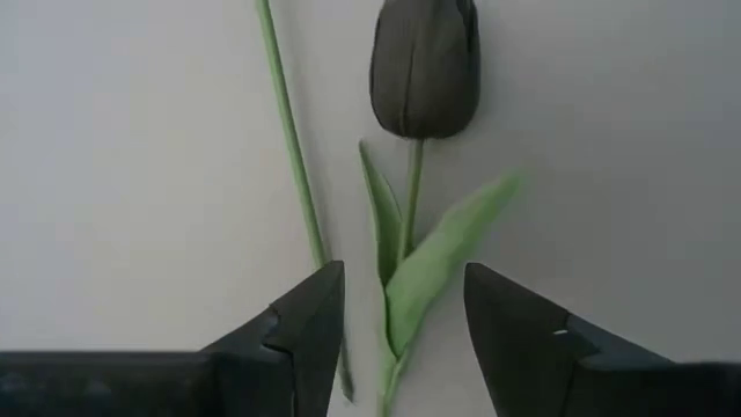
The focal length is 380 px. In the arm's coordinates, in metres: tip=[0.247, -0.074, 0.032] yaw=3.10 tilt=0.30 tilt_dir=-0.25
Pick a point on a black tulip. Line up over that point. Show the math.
Black tulip: at (425, 63)
Going straight down, the gripper lands at: (425, 237)
Gap right in the image ≈ 0.000 m
Gap up in the image ≈ 0.059 m
Image right, in the arm's axes = (cos(yaw), sin(yaw)) = (cos(3.10), sin(3.10)) = (-0.999, 0.042)
Image up, in the arm's axes = (-sin(yaw), cos(yaw)) = (-0.042, -0.999)
Move = gap right × image right + gap up × image up = 0.000 × (-0.999, 0.042) + 0.059 × (-0.042, -0.999) = (-0.002, -0.059) m
New position = tip + move = (0.247, -0.074) + (-0.002, -0.059) = (0.245, -0.133) m
Distance to move = √((-0.002)² + (-0.059)²) = 0.059 m
Lined up before moving (within 0.02 m)? 0.059 ≥ 0.02, so no
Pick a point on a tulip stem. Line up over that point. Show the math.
Tulip stem: at (418, 148)
Going straight down, the gripper lands at: (425, 237)
Gap right in the image ≈ -0.006 m
Gap up in the image ≈ 0.031 m
Image right, in the arm's axes = (cos(yaw), sin(yaw)) = (cos(3.10), sin(3.10)) = (-0.999, 0.042)
Image up, in the arm's axes = (-sin(yaw), cos(yaw)) = (-0.042, -0.999)
Move = gap right × image right + gap up × image up = -0.006 × (-0.999, 0.042) + 0.031 × (-0.042, -0.999) = (0.005, -0.031) m
New position = tip + move = (0.247, -0.074) + (0.005, -0.031) = (0.252, -0.105) m
Distance to move = √(0.005² + (-0.031)²) = 0.031 m
Lined up before moving (within 0.02 m)? 0.031 ≥ 0.02, so no
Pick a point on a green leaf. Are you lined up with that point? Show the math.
Green leaf: at (384, 207)
Going straight down, the gripper lands at: (425, 237)
Gap right in the image ≈ -0.018 m
Gap up in the image ≈ 0.007 m
Image right, in the arm's axes = (cos(yaw), sin(yaw)) = (cos(3.10), sin(3.10)) = (-0.999, 0.042)
Image up, in the arm's axes = (-sin(yaw), cos(yaw)) = (-0.042, -0.999)
Move = gap right × image right + gap up × image up = -0.018 × (-0.999, 0.042) + 0.007 × (-0.042, -0.999) = (0.018, -0.008) m
New position = tip + move = (0.247, -0.074) + (0.018, -0.008) = (0.265, -0.082) m
Distance to move = √(0.018² + (-0.008)²) = 0.01970 m
Lined up (within 0.02 m)? 0.01970 < 0.02, so yes
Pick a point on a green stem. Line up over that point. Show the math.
Green stem: at (276, 51)
Going straight down, the gripper lands at: (425, 237)
Gap right in the image ≈ -0.066 m
Gap up in the image ≈ 0.067 m
Image right, in the arm's axes = (cos(yaw), sin(yaw)) = (cos(3.10), sin(3.10)) = (-0.999, 0.042)
Image up, in the arm's axes = (-sin(yaw), cos(yaw)) = (-0.042, -0.999)
Move = gap right × image right + gap up × image up = -0.066 × (-0.999, 0.042) + 0.067 × (-0.042, -0.999) = (0.063, -0.070) m
New position = tip + move = (0.247, -0.074) + (0.063, -0.070) = (0.310, -0.144) m
Distance to move = √(0.063² + (-0.070)²) = 0.094 m
Lined up before moving (within 0.02 m)? 0.094 ≥ 0.02, so no
